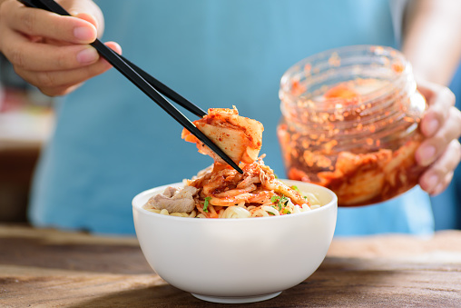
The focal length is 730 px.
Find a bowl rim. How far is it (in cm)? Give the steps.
Position in the image: (233, 221)
Opposite edges: (133, 208), (337, 204)
Size in the image = √((337 - 133)² + (208 - 204)²) = 204 px
Actual size ≈ 12.3 cm
Distance = focal length · actual size / size in the image = 730 · 12.3 / 204 = 44.0 cm
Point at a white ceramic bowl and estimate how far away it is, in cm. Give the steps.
Position in the image: (236, 249)
Opposite edges: (143, 253), (328, 245)
Size in the image = √((328 - 143)² + (253 - 245)²) = 185 px
Actual size ≈ 10.7 cm
Distance = focal length · actual size / size in the image = 730 · 10.7 / 185 = 42.2 cm
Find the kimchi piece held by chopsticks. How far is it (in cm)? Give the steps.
Position in the image: (229, 134)
Opposite edges: (183, 129), (261, 143)
Size in the image = √((261 - 183)² + (143 - 129)²) = 79 px
Actual size ≈ 4.9 cm
Distance = focal length · actual size / size in the image = 730 · 4.9 / 79 = 45.3 cm
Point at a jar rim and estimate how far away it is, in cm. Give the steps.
Position in the image: (347, 52)
Opposite edges: (280, 78), (410, 64)
Size in the image = √((410 - 280)² + (78 - 64)²) = 131 px
Actual size ≈ 10.2 cm
Distance = focal length · actual size / size in the image = 730 · 10.2 / 131 = 56.8 cm
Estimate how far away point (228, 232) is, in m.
0.41
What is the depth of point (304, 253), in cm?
42.4
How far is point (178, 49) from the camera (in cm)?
66.9
